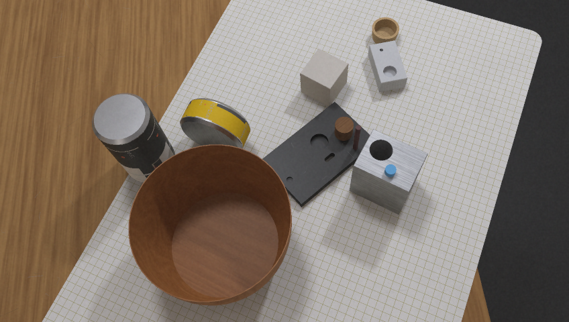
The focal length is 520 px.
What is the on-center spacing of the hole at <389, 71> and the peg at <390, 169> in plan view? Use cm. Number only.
17.1
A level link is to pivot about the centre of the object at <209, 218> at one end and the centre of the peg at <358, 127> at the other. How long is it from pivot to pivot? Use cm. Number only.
20.5
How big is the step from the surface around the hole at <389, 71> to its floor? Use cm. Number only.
0.8
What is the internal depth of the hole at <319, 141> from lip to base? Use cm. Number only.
0.7
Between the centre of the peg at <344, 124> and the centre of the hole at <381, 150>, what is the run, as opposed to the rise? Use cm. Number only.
6.9
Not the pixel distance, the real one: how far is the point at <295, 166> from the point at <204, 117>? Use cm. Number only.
13.3
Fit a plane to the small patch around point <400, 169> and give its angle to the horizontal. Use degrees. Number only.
0
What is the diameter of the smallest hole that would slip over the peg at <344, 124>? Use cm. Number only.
2.4
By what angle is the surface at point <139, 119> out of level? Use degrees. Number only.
0
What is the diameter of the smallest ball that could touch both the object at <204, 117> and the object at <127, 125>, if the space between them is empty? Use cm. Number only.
2.2
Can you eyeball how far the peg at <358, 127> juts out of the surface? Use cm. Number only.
5.6
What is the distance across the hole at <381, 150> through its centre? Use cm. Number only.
2.6
